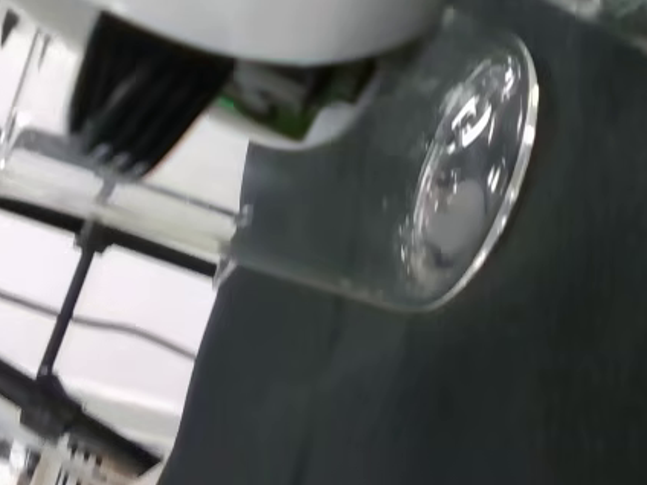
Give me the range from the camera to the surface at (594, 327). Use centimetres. approximately 13.5 cm
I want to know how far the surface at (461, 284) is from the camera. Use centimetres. approximately 18.5 cm
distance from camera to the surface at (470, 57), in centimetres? approximately 19.9 cm
